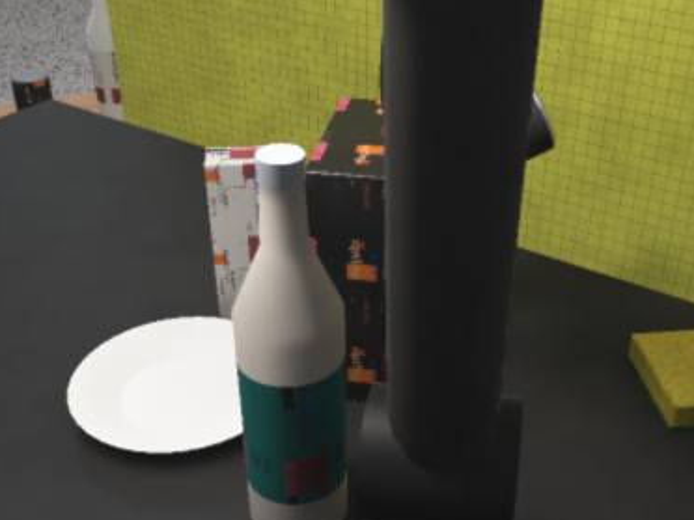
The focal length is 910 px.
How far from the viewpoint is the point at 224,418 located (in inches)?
31.48

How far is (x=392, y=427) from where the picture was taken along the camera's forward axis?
21.68 inches

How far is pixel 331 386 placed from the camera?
2.036ft

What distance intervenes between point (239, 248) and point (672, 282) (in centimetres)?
56.5

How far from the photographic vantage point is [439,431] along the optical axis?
1.712 ft

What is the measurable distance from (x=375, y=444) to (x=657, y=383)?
35.6 centimetres

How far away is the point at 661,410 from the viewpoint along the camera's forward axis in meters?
0.79

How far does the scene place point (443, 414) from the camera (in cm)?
51.3

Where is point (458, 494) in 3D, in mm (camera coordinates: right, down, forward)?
(68, 143, 546)

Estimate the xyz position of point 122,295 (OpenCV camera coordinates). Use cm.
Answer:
(-23.7, 3.8, 98.0)

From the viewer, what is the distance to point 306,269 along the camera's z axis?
58.6 cm

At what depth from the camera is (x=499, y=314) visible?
0.48 metres
